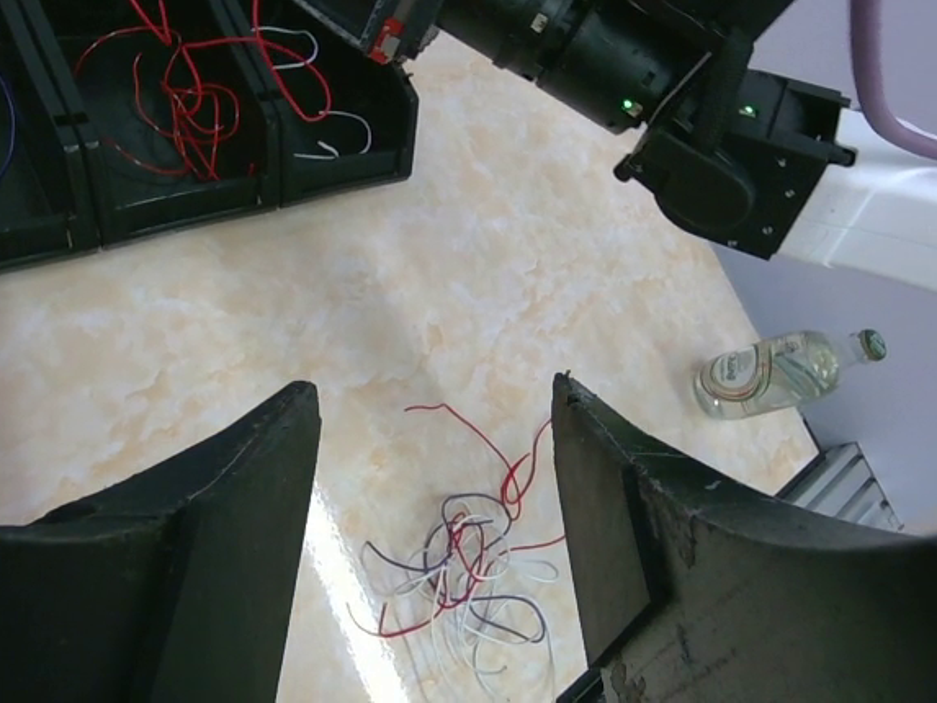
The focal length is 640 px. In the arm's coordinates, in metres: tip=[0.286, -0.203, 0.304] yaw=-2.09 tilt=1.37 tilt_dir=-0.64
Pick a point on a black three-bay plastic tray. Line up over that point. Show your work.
Black three-bay plastic tray: at (30, 0)
Where the gripper would land: (194, 538)
Offset right in the picture ≈ -0.152 m
Offset up in the picture ≈ 0.266 m
Picture right, in the arm's axes = (cos(yaw), sin(yaw)) = (cos(-2.09), sin(-2.09)) = (-0.496, -0.868)
Picture up, in the arm's axes = (-sin(yaw), cos(yaw)) = (0.868, -0.496)
Move = offset right × picture right + offset up × picture up = -0.152 × (-0.496, -0.868) + 0.266 × (0.868, -0.496) = (0.306, 0.000) m
New position = tip + move = (0.286, -0.203) + (0.306, 0.000) = (0.592, -0.203) m
Length of the move = √(0.306² + 0.000²) = 0.306 m
Lined up before the move (within 0.02 m)? 0.306 ≥ 0.02, so no
